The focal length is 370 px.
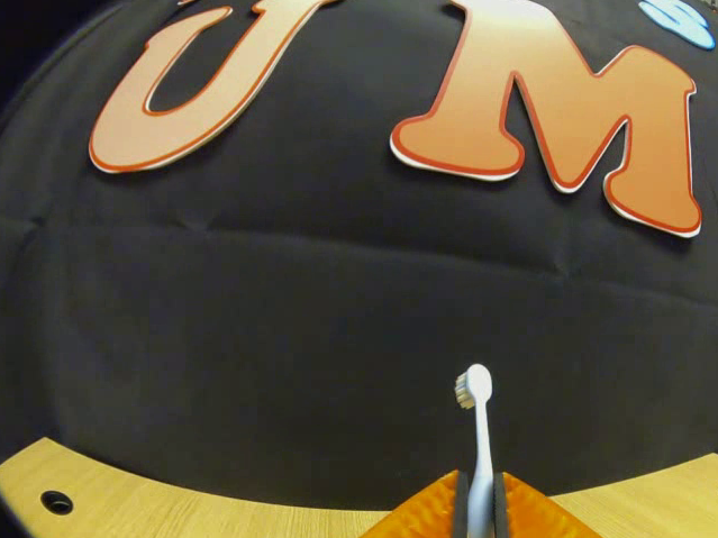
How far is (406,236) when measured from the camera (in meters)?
0.131

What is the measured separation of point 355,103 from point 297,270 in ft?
0.247

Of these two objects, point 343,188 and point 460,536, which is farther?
point 343,188

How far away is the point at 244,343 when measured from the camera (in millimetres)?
138

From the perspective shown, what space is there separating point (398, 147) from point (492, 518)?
0.160 metres

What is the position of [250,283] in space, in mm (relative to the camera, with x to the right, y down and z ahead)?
(-43, 5, 135)

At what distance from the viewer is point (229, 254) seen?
13.4cm

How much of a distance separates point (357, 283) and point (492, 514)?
11.1 cm

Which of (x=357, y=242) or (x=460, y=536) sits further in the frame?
(x=357, y=242)

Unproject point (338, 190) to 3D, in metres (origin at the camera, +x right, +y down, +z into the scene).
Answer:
(-0.009, -0.033, 0.131)

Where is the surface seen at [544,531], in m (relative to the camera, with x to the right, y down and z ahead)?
(0.052, 0.096, 0.074)

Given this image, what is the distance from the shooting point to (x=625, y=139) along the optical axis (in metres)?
0.123

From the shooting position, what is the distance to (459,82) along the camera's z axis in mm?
125

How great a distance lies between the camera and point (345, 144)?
0.426 ft

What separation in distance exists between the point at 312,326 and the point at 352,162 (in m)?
0.070

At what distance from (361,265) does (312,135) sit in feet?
0.197

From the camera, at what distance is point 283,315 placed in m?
0.136

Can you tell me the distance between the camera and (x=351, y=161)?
13.0cm

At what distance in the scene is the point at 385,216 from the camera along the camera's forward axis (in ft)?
0.430

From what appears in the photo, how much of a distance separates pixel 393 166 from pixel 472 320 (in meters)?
0.074
